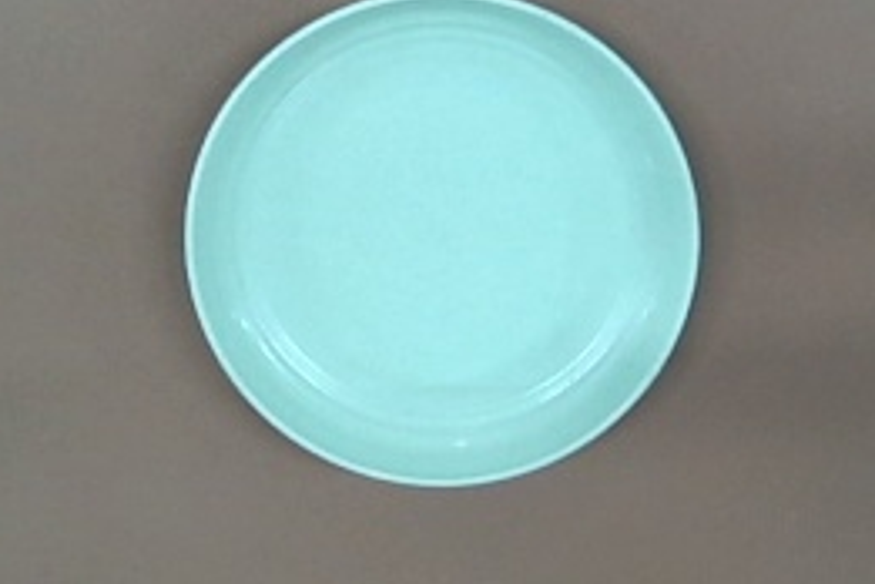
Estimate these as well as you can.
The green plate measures 19.8 cm across.
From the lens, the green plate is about 51.9 cm away.
